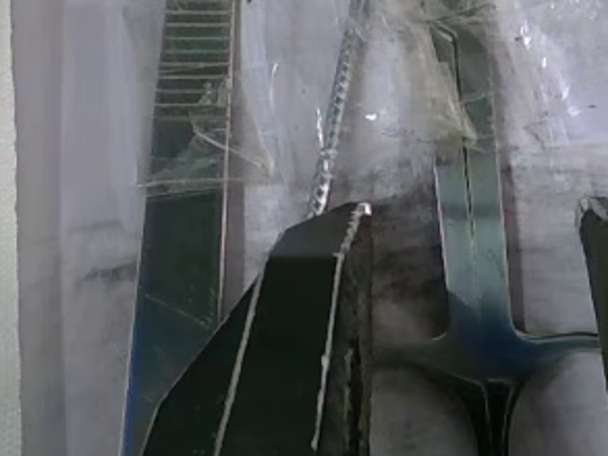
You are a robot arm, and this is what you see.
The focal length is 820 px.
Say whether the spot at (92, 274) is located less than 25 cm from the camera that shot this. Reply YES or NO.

YES

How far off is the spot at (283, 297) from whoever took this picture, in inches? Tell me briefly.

In this image, the depth of the spot at (283, 297) is roughly 3.0 in.

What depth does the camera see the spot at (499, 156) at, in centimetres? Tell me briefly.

Relative to the camera, the spot at (499, 156) sits at a depth of 10.7 cm.

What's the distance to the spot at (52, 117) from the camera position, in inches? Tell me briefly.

The camera is separated from the spot at (52, 117) by 4.6 in.

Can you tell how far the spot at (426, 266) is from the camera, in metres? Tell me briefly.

Relative to the camera, the spot at (426, 266) sits at a depth of 0.104 m.

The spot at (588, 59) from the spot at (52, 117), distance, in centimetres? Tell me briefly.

Taking depth into account, the spot at (588, 59) and the spot at (52, 117) are 7.6 cm apart.

